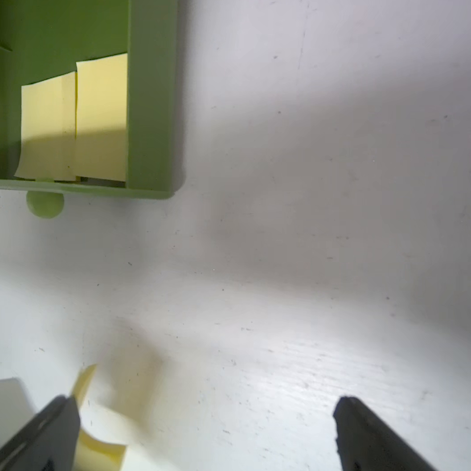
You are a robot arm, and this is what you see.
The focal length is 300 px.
Input: Before grasping the yellow sticky note at (103, 75), does the gripper need to go left? Format: JSON
Output: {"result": true}
Input: If the gripper moves 30 cm in the direction it points, is it still short of the yellow sticky note at (103, 75), or not? Format: JSON
Output: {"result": false}
